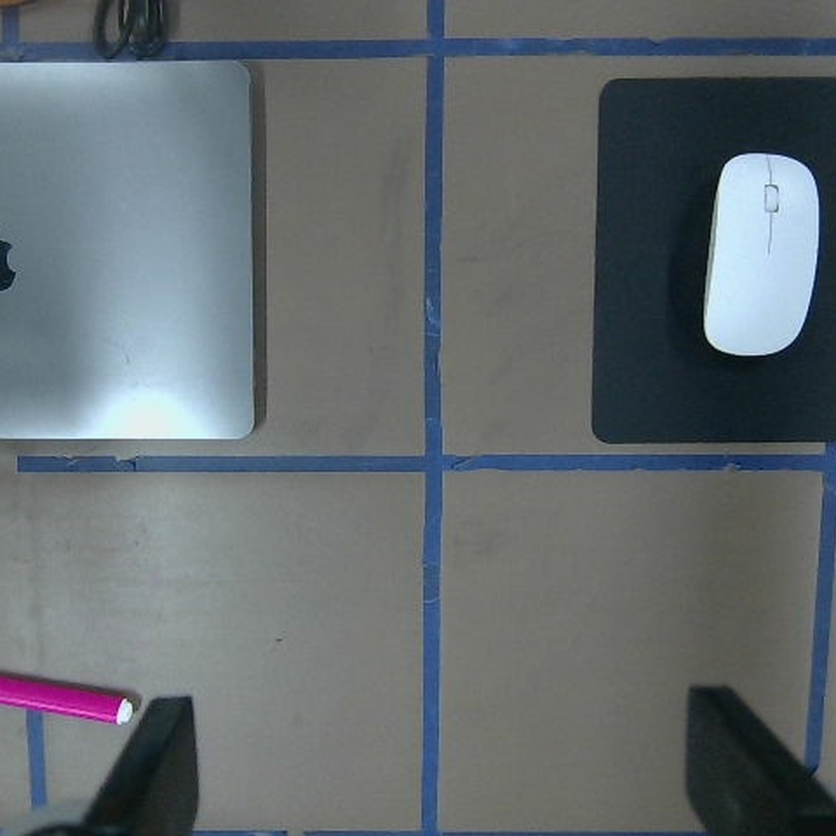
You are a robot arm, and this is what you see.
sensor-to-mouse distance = 44cm
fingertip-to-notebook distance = 40cm
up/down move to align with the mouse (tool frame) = up 11cm
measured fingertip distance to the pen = 41cm
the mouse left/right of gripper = right
